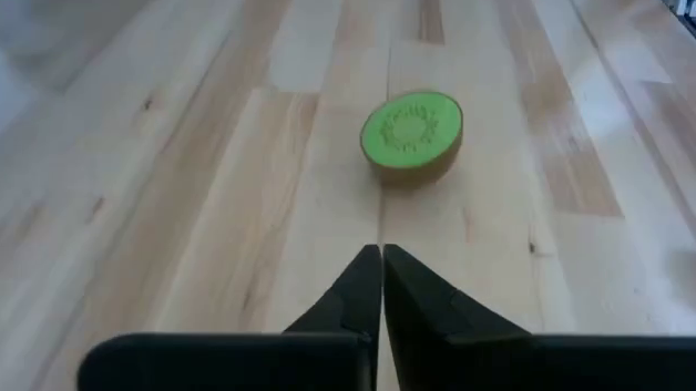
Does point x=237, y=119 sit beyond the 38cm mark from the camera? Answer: no
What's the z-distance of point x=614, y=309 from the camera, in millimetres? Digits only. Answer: 160
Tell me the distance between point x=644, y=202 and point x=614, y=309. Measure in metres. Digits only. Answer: 0.078
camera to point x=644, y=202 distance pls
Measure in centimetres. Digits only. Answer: 20.0
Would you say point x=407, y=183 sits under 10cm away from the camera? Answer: no
